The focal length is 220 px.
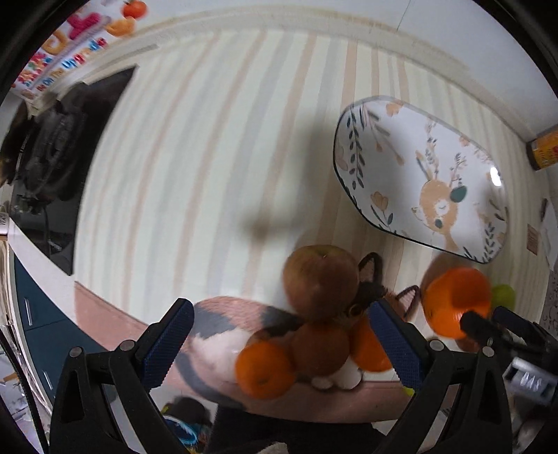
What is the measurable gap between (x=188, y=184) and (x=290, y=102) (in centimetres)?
15.1

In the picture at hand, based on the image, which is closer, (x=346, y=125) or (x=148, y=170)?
(x=346, y=125)

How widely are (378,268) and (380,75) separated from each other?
263mm

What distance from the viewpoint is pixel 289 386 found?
164 millimetres

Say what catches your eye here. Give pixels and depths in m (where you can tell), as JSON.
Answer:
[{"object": "brown fruit", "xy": [319, 349], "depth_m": 0.159}, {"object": "striped counter", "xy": [209, 157], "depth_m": 0.217}, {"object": "black gas hob", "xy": [59, 157]}, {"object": "brown apple", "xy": [319, 281], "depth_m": 0.153}, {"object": "sauce bottle", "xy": [544, 150]}, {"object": "cat-shaped mat", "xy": [223, 325], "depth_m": 0.209}]

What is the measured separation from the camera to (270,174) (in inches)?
8.40

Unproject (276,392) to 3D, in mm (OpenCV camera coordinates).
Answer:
(-4, 142, 159)

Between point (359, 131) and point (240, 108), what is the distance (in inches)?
5.48

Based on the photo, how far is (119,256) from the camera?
21.9cm

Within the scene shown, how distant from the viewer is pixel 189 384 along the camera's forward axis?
0.682ft

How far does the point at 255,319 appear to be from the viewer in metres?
0.208

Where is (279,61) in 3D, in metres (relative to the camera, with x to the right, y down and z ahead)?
(-0.001, -0.238, 0.219)

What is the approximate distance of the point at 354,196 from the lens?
182mm

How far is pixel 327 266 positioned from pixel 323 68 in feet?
0.832

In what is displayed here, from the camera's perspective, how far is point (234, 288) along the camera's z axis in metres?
0.210

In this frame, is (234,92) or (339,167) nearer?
(339,167)

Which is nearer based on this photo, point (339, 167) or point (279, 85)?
point (339, 167)

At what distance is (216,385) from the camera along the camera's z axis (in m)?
0.206
